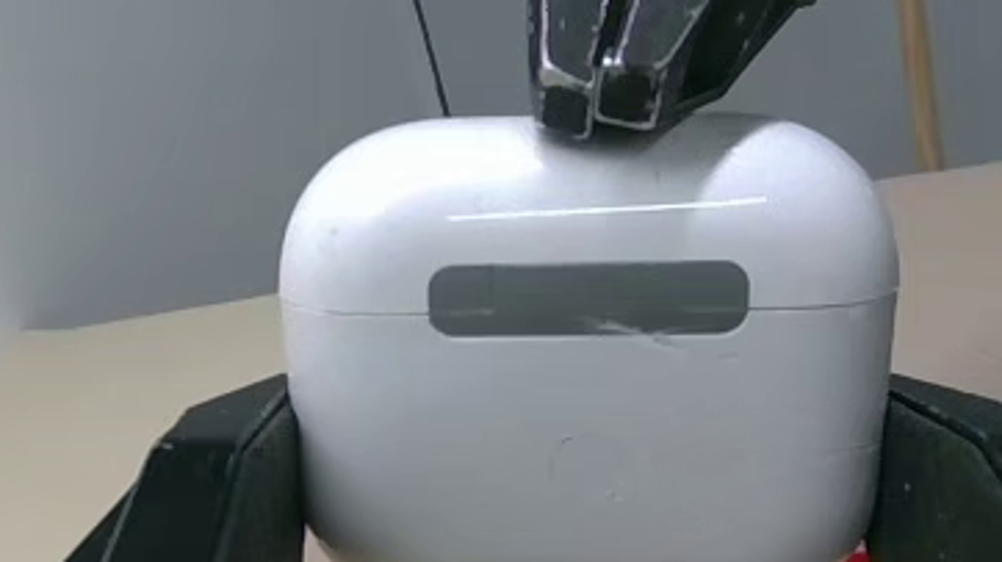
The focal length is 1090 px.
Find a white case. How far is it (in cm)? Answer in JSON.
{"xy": [585, 391], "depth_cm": 8.7}
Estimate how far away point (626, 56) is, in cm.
7.7
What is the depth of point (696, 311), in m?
0.085
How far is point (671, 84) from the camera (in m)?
0.079
